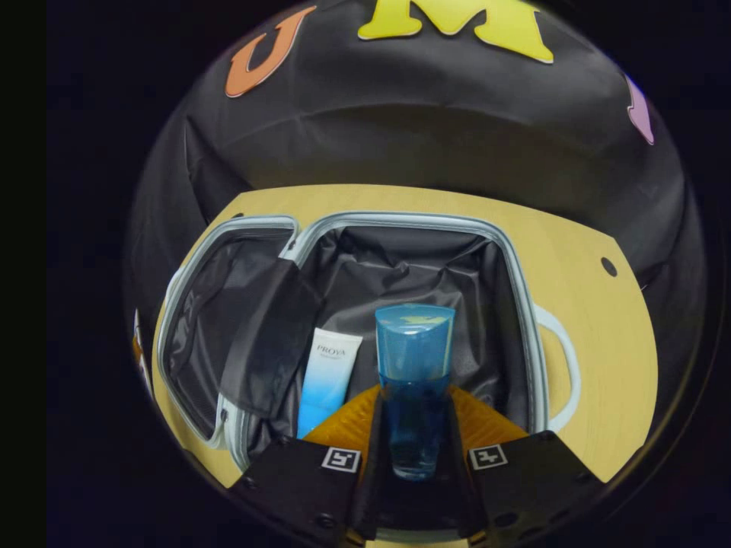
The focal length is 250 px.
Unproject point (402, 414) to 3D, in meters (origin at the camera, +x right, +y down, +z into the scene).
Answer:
(0.015, 0.075, 0.101)

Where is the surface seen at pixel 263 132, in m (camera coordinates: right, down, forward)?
(-0.231, -0.341, 0.416)

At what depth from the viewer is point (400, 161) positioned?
534mm

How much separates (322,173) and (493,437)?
0.592 metres

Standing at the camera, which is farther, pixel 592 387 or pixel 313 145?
pixel 313 145

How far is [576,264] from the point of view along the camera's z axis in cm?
31.1

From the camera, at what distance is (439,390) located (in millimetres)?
102

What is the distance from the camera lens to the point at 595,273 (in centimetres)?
29.2

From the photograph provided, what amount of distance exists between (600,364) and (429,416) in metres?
0.288

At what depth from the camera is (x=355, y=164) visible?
532 mm

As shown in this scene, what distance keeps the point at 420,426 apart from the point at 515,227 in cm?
41.5

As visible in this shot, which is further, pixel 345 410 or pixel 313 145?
pixel 313 145

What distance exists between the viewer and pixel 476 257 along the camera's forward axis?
0.291 metres

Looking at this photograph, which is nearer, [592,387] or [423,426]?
[423,426]

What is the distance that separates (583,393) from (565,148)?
1.858ft

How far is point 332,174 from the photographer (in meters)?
0.540

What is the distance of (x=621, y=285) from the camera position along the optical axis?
267 mm
